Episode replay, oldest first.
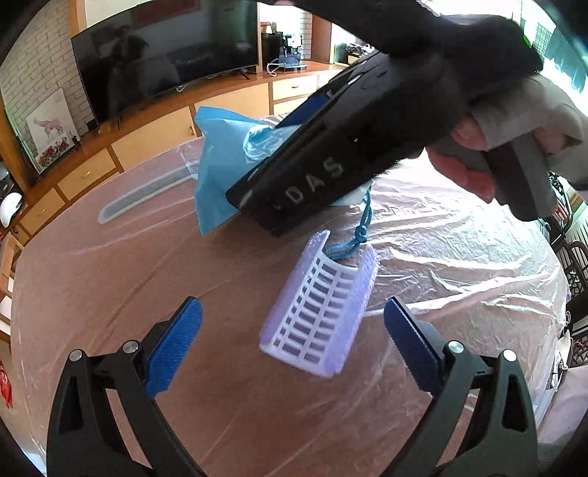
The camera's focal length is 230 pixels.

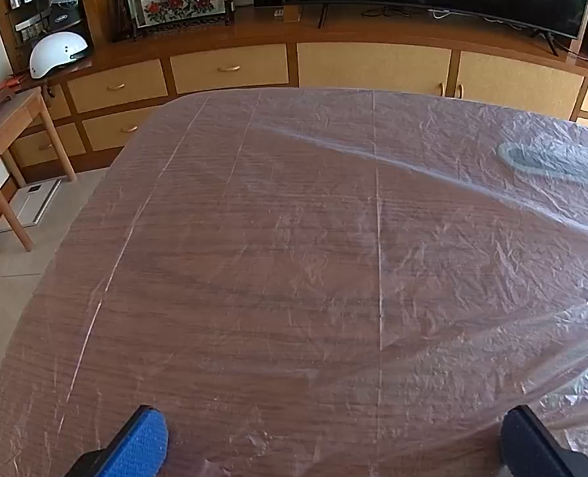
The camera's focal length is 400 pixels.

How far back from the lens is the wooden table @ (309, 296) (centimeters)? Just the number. 13
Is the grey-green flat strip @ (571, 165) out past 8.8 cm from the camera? yes
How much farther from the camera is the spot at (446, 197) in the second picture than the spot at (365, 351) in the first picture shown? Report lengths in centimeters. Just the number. 5
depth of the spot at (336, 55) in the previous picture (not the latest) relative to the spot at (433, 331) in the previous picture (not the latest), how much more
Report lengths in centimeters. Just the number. 159
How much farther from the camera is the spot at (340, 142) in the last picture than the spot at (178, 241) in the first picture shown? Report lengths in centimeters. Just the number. 4
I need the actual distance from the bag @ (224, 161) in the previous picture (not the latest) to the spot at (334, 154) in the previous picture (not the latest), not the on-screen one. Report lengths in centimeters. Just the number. 8
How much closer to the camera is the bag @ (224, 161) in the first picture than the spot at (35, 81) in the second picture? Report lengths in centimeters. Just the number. 125
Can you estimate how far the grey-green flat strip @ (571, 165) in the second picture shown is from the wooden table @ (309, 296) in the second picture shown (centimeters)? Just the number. 17
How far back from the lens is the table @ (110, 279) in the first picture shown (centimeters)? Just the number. 13
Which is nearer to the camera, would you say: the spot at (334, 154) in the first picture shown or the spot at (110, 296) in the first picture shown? spot at (334, 154) in the first picture shown
